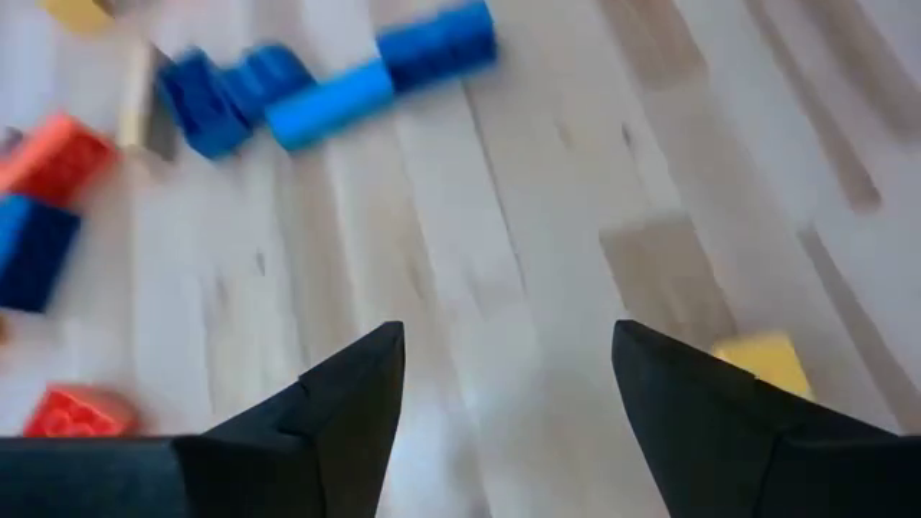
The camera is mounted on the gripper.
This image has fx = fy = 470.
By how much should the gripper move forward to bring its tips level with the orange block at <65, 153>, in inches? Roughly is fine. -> 7 in in the pointing direction.
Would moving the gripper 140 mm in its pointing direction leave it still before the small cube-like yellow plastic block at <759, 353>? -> nope
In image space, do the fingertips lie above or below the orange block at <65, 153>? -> In the shot, the fingertips are below the orange block at <65, 153>.
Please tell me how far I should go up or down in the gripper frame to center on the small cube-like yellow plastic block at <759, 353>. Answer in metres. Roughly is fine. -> The up/down move of the end effector in its own frame that lines it up with the small cube-like yellow plastic block at <759, 353> is 0.05 m down.
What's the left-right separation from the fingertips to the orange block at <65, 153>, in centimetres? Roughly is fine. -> 25 cm to the left, roughly.
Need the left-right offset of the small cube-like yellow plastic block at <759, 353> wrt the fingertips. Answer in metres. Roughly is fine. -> For the small cube-like yellow plastic block at <759, 353>: 0.11 m to the right.
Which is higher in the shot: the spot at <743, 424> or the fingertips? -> In the shot, the fingertips appear higher than the spot at <743, 424>.
